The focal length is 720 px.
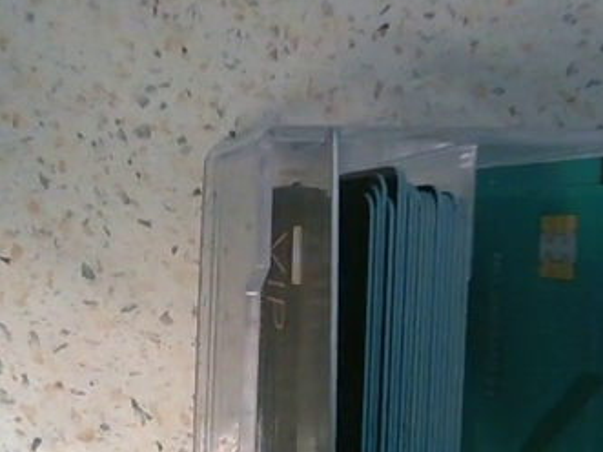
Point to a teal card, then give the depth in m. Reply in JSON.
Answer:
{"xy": [592, 343], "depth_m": 0.110}

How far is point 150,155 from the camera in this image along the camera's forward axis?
167 millimetres

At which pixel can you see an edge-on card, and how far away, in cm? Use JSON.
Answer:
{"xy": [390, 325], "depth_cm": 10.3}

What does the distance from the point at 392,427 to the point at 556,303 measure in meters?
0.037

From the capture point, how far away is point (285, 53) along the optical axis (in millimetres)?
165

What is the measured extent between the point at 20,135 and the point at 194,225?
46 millimetres

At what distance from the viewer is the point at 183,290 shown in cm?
16.6

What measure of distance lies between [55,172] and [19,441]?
2.52 inches

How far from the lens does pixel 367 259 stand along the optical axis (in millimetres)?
102

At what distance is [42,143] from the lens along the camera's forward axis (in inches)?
6.62

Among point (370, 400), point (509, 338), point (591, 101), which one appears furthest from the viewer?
point (591, 101)

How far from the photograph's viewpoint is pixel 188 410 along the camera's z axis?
0.165 m

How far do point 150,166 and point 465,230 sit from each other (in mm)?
84

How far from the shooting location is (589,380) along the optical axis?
0.361 ft

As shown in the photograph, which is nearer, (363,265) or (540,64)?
(363,265)

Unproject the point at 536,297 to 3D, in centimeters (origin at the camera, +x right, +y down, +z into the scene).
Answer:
(4.1, 1.2, 12.2)

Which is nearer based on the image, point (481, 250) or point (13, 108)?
point (481, 250)

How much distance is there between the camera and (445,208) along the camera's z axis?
0.108 metres

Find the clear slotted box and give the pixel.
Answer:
[224, 325]

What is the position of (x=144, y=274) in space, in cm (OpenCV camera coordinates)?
(-3.6, 1.1, 16.6)
